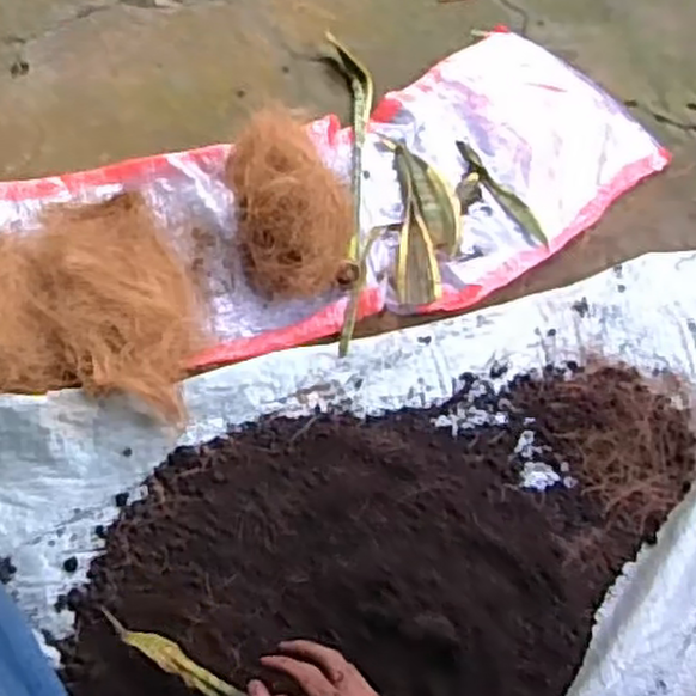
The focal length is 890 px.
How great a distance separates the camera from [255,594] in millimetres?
729

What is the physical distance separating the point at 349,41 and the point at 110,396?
0.614 meters

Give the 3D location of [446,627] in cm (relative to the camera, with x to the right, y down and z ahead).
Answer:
(8.0, 22.6, 69.9)

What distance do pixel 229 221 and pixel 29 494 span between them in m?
0.372

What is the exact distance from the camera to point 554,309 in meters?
0.925

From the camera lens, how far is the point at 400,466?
794 mm

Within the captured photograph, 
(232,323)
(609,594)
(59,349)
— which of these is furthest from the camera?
(232,323)

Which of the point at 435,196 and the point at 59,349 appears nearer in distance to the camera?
the point at 59,349

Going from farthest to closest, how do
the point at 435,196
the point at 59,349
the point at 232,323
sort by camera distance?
the point at 435,196 > the point at 232,323 > the point at 59,349

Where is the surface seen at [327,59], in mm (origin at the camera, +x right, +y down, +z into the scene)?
(-26, -370, 1178)

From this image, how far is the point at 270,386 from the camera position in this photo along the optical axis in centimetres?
85.8

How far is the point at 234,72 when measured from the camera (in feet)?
3.763

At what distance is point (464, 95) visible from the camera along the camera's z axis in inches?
44.37

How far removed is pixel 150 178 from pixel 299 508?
0.469m

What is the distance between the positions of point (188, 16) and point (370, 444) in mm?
731

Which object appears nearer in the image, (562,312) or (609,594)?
(609,594)

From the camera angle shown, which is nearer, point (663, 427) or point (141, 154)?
point (663, 427)

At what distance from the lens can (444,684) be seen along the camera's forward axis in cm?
67.9

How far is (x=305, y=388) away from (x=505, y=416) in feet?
0.642

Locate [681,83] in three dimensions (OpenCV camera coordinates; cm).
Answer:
(43.9, -34.6, 118.9)

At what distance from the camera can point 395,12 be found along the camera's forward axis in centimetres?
125.0

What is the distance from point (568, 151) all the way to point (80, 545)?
70.2cm

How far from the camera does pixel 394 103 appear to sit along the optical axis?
111.6cm
